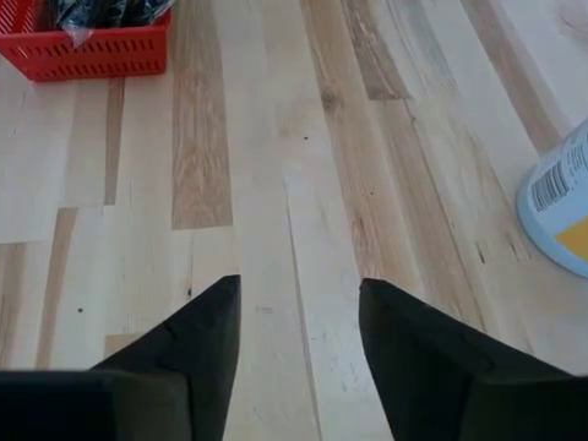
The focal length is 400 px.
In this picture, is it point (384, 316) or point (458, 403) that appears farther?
point (384, 316)

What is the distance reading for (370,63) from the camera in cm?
39.1

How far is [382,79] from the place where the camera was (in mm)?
383

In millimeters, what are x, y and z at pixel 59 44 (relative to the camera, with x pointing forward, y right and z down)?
(306, -190, -142)

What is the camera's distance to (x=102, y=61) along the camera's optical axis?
0.334 meters

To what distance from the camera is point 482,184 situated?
33.5 centimetres

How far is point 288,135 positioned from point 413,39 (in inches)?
7.12

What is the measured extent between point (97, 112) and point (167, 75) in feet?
0.239

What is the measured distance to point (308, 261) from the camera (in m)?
0.291

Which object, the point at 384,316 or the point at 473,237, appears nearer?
the point at 384,316

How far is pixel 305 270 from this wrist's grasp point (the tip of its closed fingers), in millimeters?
179

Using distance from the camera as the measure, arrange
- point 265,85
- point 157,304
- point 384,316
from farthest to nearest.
point 265,85 > point 157,304 > point 384,316

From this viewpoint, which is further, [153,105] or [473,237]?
[153,105]

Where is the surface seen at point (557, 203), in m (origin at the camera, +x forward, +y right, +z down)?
(0.281, 0.178, -0.011)

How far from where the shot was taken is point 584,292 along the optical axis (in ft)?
0.981

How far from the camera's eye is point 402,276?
0.959 ft

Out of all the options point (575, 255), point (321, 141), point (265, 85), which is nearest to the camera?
point (575, 255)

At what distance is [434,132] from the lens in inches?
14.03

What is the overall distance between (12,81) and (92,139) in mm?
109

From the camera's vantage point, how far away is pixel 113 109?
13.39 inches

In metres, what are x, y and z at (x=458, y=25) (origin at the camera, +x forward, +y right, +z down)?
(0.428, 0.171, -0.204)

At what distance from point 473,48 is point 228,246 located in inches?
12.68

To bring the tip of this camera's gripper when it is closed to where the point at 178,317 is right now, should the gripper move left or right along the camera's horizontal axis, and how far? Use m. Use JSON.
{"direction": "left", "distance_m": 0.025}

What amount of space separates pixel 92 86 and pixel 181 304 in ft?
0.743

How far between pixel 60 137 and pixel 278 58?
0.695ft

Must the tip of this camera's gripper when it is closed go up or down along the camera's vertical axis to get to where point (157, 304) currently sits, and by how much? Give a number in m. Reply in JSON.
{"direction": "down", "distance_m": 0.039}

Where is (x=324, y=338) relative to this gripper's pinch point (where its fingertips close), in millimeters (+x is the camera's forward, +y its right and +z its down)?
(157, 17, 60)
